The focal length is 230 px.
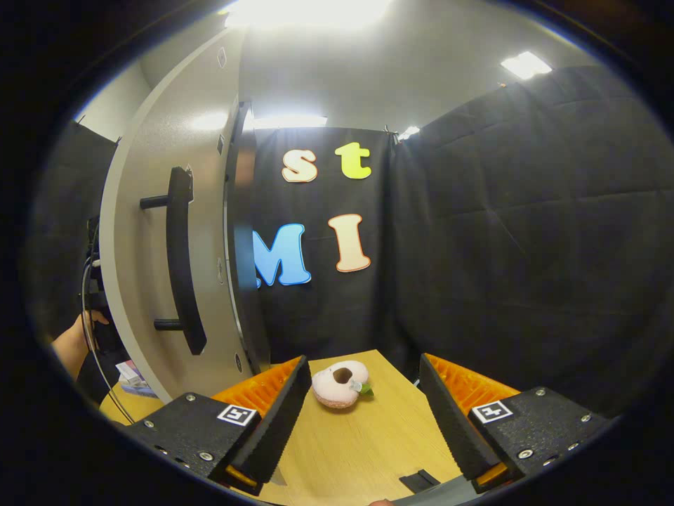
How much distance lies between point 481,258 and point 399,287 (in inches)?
16.78

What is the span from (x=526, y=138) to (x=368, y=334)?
1118 millimetres

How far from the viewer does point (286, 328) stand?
3.020 feet

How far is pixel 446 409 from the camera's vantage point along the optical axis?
0.07m

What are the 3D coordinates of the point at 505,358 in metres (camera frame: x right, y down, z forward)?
(0.531, 0.387, 0.493)

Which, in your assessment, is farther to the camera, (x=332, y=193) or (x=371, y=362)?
(x=332, y=193)

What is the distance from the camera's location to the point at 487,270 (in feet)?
2.02

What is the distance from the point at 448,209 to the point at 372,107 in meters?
2.18

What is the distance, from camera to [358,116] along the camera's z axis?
2251 mm

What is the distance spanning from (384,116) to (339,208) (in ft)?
7.04

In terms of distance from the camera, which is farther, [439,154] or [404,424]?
[439,154]

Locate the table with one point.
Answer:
(362, 450)

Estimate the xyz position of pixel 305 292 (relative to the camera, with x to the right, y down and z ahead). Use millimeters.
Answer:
(-140, 189, 949)

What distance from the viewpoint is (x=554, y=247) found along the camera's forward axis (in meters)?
0.40

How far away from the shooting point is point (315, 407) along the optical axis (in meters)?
0.48

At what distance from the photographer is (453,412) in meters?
0.07

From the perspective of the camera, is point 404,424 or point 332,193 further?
point 332,193

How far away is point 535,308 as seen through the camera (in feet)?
1.44
